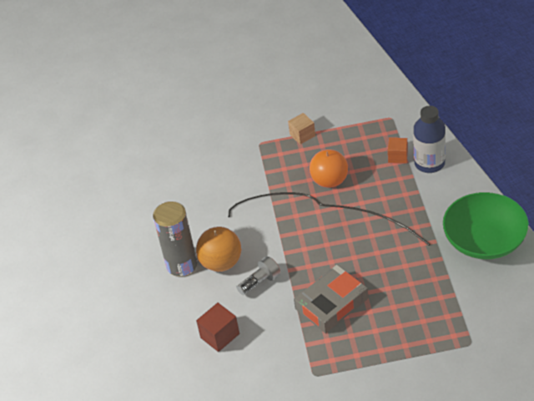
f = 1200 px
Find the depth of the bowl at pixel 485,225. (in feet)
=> 6.5 ft
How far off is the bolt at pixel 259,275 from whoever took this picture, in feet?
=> 6.3 ft
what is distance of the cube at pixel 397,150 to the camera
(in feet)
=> 6.8 ft
